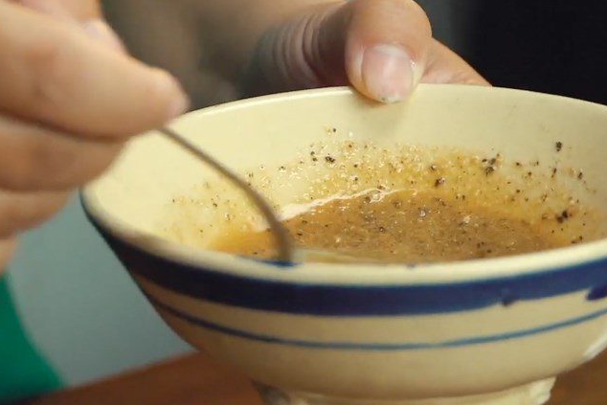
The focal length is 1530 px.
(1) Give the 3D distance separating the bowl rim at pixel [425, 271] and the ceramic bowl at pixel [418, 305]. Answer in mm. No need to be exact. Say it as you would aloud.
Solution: nine millimetres
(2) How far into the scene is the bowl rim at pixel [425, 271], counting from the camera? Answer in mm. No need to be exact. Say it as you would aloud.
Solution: three hundred thirty-seven millimetres
